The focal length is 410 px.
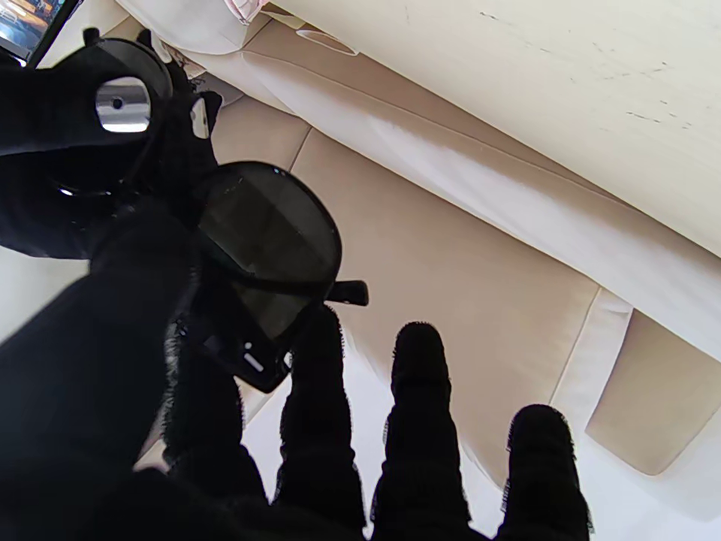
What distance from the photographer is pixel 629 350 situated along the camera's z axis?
0.400 m

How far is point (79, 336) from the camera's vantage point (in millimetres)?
60

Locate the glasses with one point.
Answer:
(267, 240)

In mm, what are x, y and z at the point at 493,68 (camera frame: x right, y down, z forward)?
(115, -177, 369)

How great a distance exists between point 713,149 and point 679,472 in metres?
0.284

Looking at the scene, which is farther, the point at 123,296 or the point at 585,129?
the point at 585,129

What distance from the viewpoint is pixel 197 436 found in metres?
0.101

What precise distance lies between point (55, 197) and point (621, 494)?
489 mm

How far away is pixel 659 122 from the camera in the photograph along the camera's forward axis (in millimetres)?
283

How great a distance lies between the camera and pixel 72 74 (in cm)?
12.7

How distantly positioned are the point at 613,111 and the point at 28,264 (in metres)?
0.822

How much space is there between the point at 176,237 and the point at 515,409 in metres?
0.410

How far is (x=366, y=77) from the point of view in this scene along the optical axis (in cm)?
56.3

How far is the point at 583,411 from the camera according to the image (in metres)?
0.397

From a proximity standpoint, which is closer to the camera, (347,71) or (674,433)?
(674,433)

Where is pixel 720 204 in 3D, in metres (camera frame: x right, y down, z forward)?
(0.264, -0.048, 0.313)

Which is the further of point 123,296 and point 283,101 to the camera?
point 283,101

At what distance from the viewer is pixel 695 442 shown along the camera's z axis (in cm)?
37.4
